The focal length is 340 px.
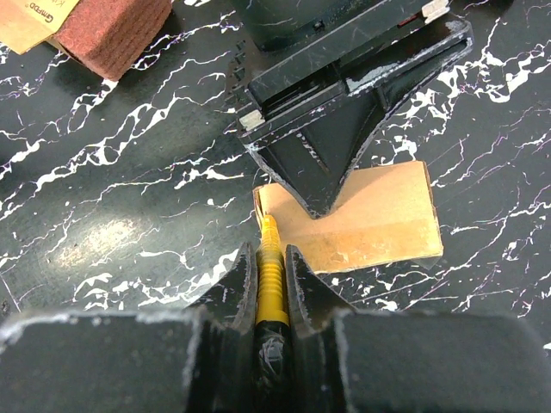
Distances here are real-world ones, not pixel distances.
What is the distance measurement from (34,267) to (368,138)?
31.3cm

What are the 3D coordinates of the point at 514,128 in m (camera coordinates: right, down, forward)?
(0.233, -0.081, 0.330)

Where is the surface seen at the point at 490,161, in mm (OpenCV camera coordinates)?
(206, -48, 326)

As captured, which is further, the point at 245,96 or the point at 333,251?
the point at 333,251

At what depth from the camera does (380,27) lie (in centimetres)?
12.2

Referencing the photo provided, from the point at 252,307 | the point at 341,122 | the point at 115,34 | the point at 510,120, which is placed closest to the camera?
the point at 252,307

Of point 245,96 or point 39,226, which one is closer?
point 245,96

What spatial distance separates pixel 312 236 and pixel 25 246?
271mm

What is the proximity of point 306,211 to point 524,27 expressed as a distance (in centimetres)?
33.1

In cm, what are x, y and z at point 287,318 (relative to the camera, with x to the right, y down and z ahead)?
(0.2, 3.1, 9.6)

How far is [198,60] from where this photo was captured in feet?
1.080

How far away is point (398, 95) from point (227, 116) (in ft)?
0.685

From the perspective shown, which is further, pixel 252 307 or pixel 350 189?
pixel 350 189

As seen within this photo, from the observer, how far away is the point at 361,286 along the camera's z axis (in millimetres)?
309

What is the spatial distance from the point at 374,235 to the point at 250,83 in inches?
4.92

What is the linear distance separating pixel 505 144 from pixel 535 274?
0.419ft

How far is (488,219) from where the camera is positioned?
12.57 inches

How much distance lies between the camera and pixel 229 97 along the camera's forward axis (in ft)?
0.492

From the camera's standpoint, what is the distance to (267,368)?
85 mm

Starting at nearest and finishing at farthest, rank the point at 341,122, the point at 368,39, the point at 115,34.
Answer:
the point at 368,39
the point at 341,122
the point at 115,34

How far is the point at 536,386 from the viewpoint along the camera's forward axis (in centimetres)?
3.0

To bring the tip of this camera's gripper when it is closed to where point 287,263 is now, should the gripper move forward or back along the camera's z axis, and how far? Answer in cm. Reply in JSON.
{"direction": "back", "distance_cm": 3.0}

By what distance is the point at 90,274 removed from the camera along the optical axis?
0.999 ft

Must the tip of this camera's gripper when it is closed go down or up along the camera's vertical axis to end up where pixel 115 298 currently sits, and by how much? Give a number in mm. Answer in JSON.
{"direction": "down", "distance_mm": 61}

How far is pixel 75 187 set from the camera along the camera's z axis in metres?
0.313

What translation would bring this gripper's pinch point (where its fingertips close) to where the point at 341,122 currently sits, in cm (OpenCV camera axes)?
(3.2, -6.1, 1.2)

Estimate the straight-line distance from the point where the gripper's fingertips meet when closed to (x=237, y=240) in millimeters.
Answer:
166
